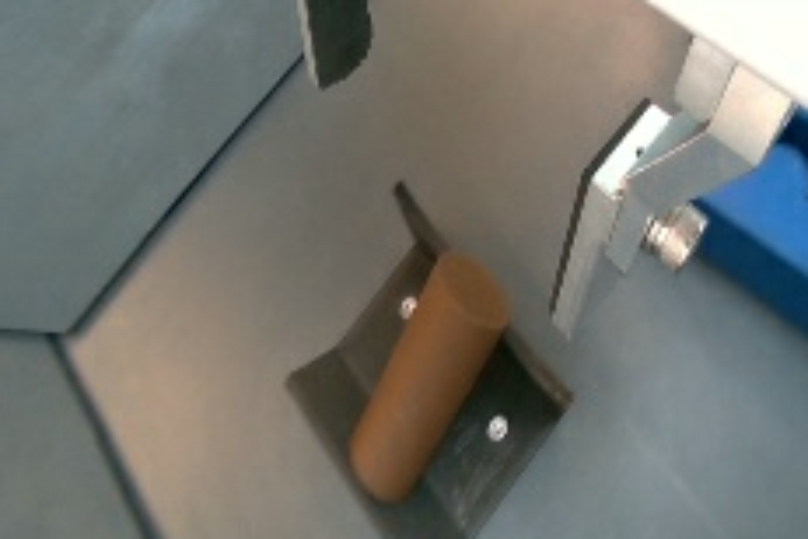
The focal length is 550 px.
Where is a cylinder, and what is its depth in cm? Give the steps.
Location: (459, 316)
Endpoints: (388, 360), (464, 398)
Size in the image = √((464 - 388)² + (398 - 360)²) = 85 px
Physical size ≈ 4.0 cm
Depth = focal length × physical size / size in the image = 550 × 4.0 / 85 = 25.9 cm
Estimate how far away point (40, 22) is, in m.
0.338
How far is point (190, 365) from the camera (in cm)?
36.6
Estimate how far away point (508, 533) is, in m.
0.312
